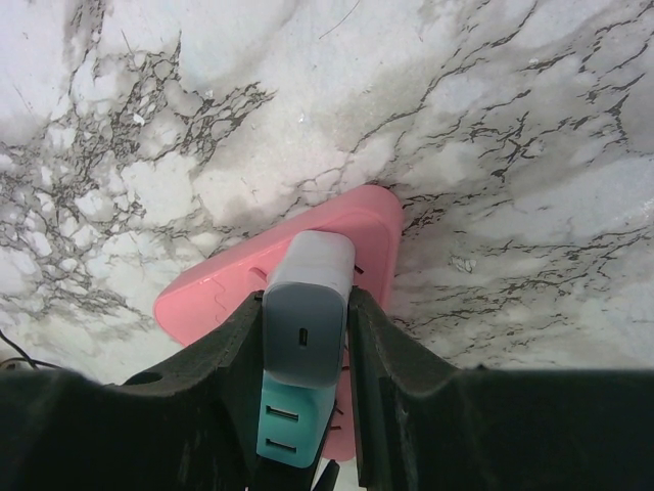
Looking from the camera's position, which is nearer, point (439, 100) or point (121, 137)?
point (439, 100)

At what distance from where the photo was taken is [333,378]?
0.136 m

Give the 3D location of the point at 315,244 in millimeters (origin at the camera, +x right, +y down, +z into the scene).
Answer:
(-5, -1, 146)

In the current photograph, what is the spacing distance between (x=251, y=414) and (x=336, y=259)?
5.7cm

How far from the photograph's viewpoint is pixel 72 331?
0.358 m

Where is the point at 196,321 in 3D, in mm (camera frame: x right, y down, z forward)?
(-67, 37, 200)

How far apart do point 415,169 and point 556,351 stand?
10.2 centimetres

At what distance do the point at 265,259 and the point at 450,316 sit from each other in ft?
0.301

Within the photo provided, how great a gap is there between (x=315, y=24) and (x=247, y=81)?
0.043 m

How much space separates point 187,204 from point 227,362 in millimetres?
170

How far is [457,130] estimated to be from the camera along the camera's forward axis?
15.8cm

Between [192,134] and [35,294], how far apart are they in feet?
0.868

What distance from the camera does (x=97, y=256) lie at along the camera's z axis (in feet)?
0.969

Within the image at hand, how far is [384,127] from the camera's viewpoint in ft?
0.557

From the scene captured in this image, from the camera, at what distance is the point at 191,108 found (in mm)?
208

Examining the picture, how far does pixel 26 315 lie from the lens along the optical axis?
0.385 meters

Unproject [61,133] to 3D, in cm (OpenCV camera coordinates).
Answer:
(-17.6, -7.5, 25.9)

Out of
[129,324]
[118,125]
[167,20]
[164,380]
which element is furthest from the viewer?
[129,324]

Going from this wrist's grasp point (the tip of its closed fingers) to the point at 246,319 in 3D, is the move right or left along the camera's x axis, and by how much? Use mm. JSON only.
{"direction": "left", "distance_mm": 18}

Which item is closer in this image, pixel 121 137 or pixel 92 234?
pixel 121 137

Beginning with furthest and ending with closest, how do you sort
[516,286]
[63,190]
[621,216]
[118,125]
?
[63,190] > [118,125] > [516,286] > [621,216]

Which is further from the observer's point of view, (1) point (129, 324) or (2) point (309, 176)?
(1) point (129, 324)

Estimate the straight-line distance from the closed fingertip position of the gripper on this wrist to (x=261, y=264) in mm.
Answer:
37

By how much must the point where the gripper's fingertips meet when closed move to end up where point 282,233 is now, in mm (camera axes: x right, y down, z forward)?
(-15, -26, 24)

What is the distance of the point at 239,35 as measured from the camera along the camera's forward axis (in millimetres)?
181

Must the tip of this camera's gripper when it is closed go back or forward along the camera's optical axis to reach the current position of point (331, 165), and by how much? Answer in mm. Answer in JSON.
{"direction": "forward", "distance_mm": 38}

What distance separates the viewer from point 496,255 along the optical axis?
171mm
